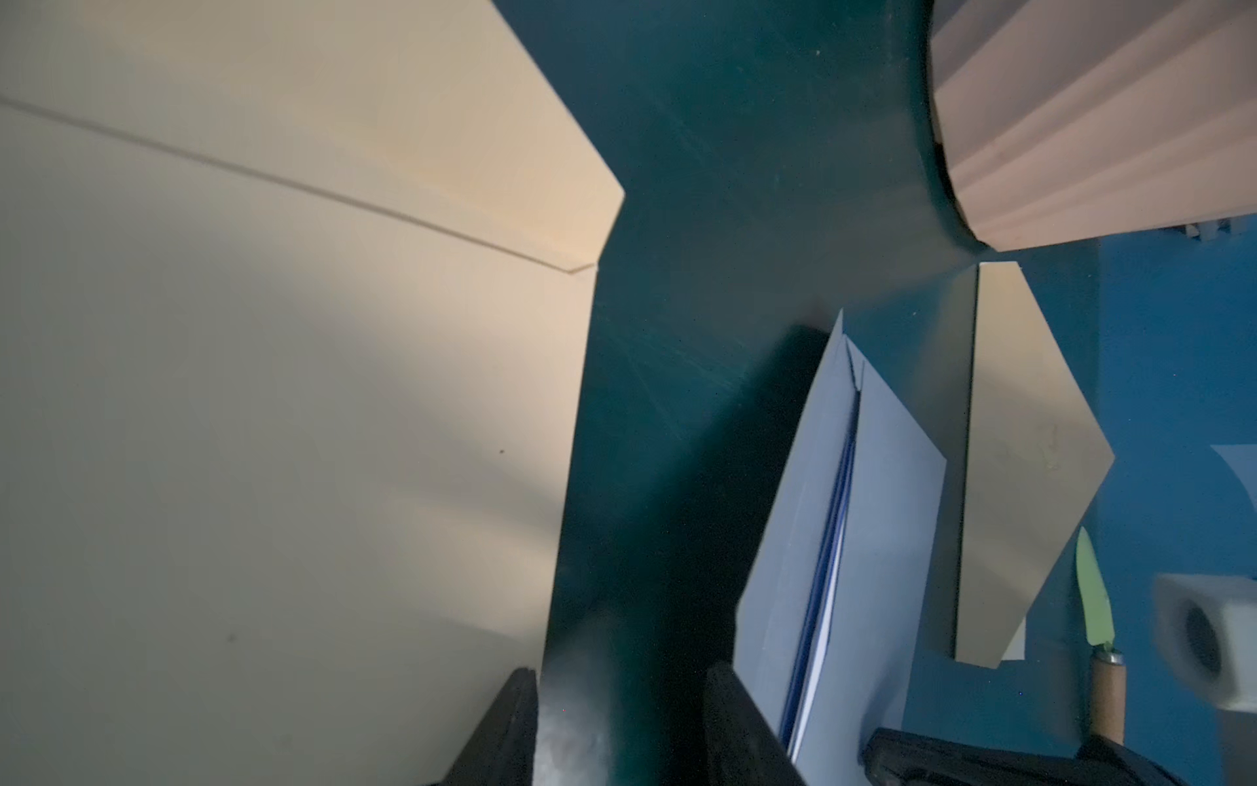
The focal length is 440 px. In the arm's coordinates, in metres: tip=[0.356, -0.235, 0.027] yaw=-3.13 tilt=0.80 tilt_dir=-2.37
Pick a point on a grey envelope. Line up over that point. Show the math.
Grey envelope: pixel (884, 509)
Going straight down, the gripper lands at: (594, 648)
Gap right in the image ≈ 0.133 m
Gap up in the image ≈ 0.019 m
Image right, in the arm's axes = (cos(yaw), sin(yaw)) = (cos(-3.13), sin(-3.13)) = (-1.000, -0.012)
Image up, in the arm's axes = (-sin(yaw), cos(yaw)) = (0.012, -1.000)
Move = gap right · image right + gap up · image up = 0.133 · (-1.000, -0.012) + 0.019 · (0.012, -1.000) = (-0.133, -0.021) m
Goal = tip + move = (0.356, -0.235) + (-0.133, -0.021) = (0.223, -0.256) m
Length of the move = √((-0.133)² + (-0.021)²) = 0.135 m
Lined up before moving (within 0.02 m)? 0.135 ≥ 0.02, so no
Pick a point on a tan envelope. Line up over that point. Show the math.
Tan envelope: pixel (272, 408)
Going straight down, the gripper lands at: (594, 648)
Gap right in the image ≈ -0.060 m
Gap up in the image ≈ 0.051 m
Image right, in the arm's axes = (cos(yaw), sin(yaw)) = (cos(-3.13), sin(-3.13)) = (-1.000, -0.012)
Image up, in the arm's axes = (-sin(yaw), cos(yaw)) = (0.012, -1.000)
Move = gap right · image right + gap up · image up = -0.060 · (-1.000, -0.012) + 0.051 · (0.012, -1.000) = (0.061, -0.050) m
Goal = tip + move = (0.356, -0.235) + (0.061, -0.050) = (0.417, -0.285) m
Length of the move = √(0.061² + (-0.050)²) = 0.079 m
Lined up before moving (within 0.02 m)? 0.079 ≥ 0.02, so no
